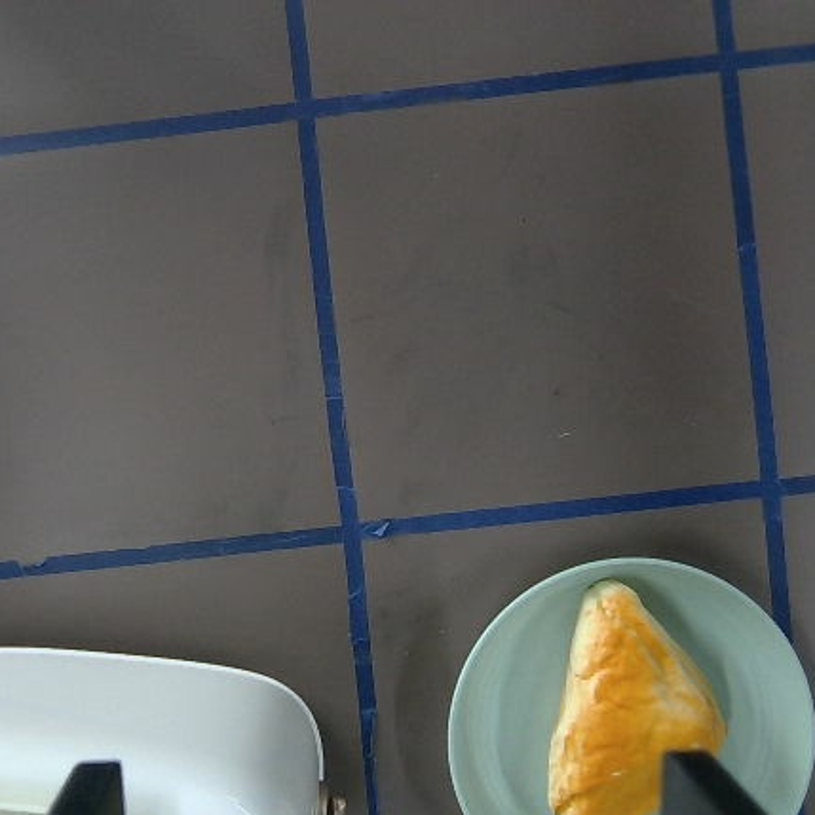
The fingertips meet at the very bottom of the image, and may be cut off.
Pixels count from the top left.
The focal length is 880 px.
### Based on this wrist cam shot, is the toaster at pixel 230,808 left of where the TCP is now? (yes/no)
Yes.

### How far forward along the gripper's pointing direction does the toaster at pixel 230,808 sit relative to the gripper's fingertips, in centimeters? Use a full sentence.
The approach depth from the fingertips to the toaster at pixel 230,808 is about 18.1 centimeters.

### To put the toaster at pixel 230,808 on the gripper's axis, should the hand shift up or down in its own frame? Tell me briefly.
Shift down.

